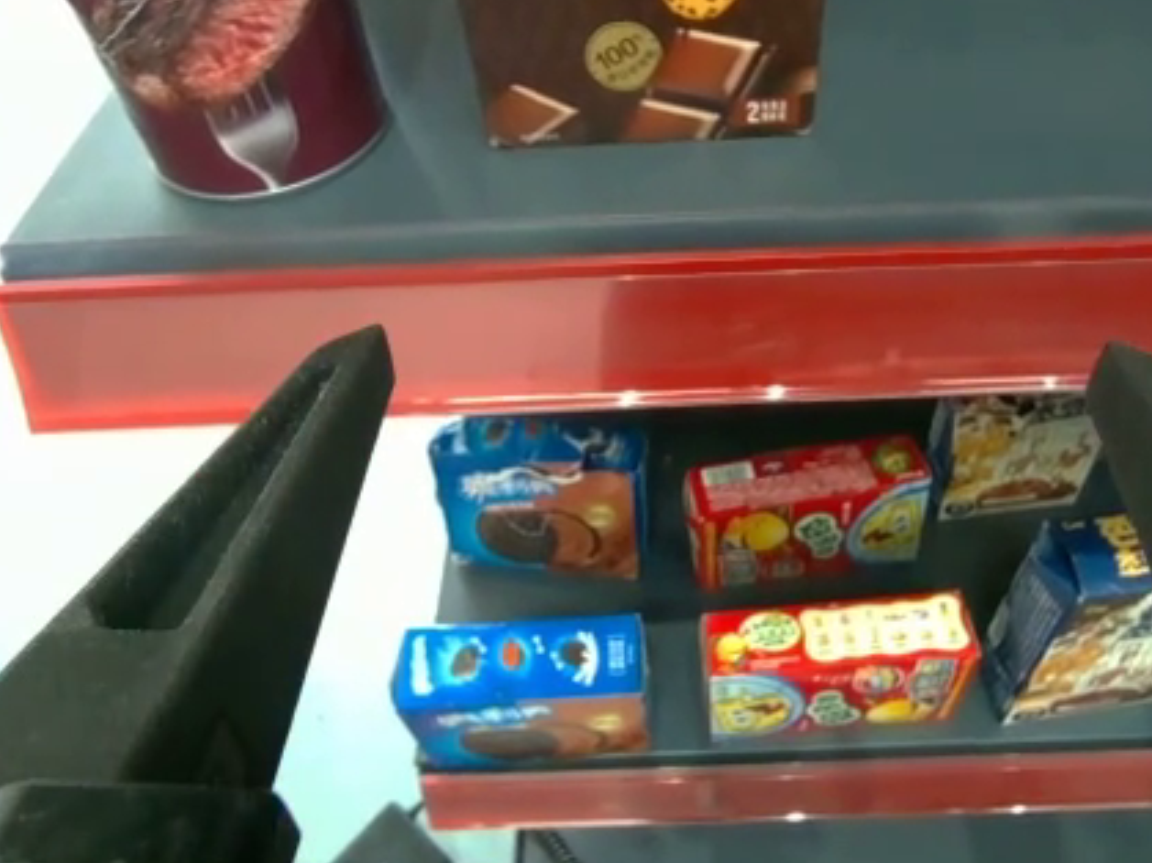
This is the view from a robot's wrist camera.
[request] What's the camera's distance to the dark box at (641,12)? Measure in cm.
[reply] about 21.5 centimetres
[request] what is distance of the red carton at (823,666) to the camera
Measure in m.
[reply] about 0.486 metres
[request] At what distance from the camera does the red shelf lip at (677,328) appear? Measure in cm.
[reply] about 22.6 centimetres
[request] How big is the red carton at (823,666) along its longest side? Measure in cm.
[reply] about 14.9 centimetres
